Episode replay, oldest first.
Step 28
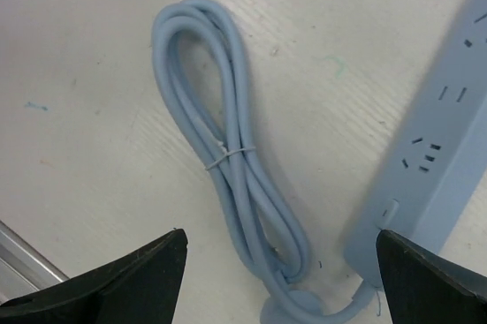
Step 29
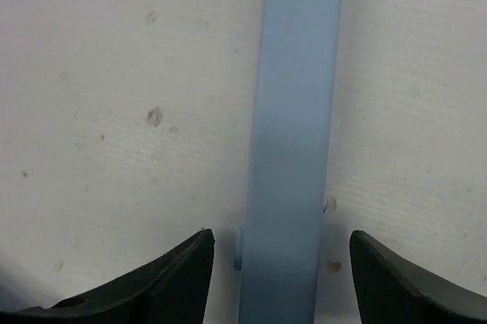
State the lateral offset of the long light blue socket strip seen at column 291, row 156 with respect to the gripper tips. Something like 0.4cm to the right.
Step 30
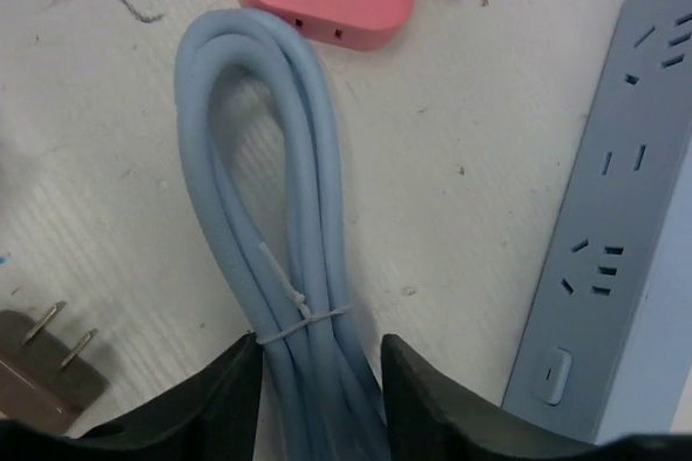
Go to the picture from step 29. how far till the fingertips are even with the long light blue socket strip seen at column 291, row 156 Estimated 1.0cm.
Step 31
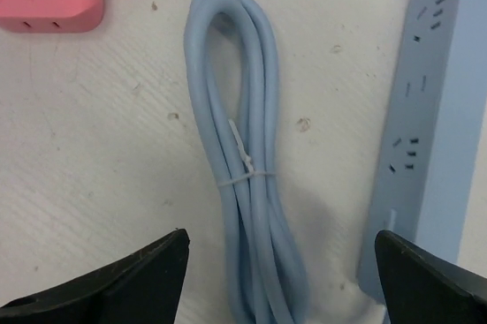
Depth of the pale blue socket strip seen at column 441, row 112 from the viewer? 15.0cm or so.
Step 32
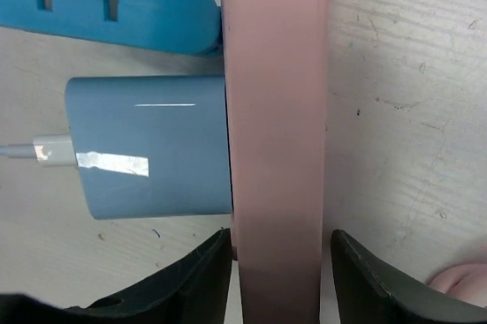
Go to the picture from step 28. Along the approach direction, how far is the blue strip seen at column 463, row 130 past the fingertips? I'd say 4.9cm.
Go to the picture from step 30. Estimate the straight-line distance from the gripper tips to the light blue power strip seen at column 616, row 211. 9.9cm away.
